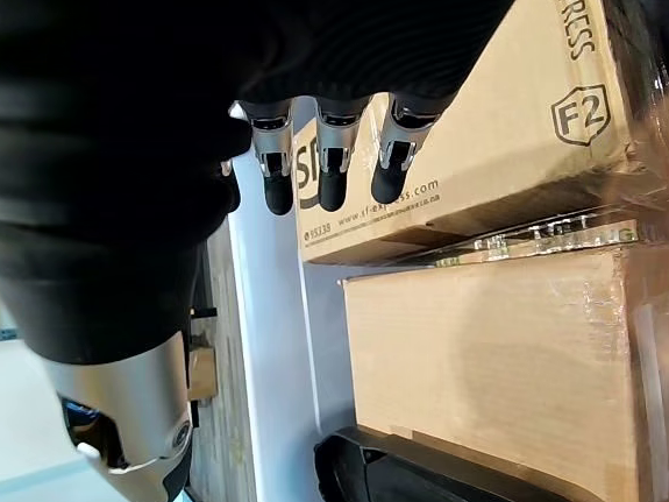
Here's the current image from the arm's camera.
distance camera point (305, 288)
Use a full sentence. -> Seen from the camera, point (305, 288) lies at a depth of 514 mm.
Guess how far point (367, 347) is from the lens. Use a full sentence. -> Seen from the camera, point (367, 347) lies at a depth of 443 mm.
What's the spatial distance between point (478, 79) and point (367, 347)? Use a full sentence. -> A straight line from point (478, 79) to point (367, 347) would be 296 mm long.
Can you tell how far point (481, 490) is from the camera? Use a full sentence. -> By my estimate, point (481, 490) is 281 mm from the camera.
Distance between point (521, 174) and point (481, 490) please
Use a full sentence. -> Measured point to point, point (521, 174) and point (481, 490) are 233 mm apart.
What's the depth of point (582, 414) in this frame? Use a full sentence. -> The camera sees point (582, 414) at a depth of 269 mm.
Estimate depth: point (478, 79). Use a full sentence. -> The camera sees point (478, 79) at a depth of 283 mm.
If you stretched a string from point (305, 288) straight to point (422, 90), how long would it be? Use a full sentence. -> The distance of point (305, 288) from point (422, 90) is about 437 mm.
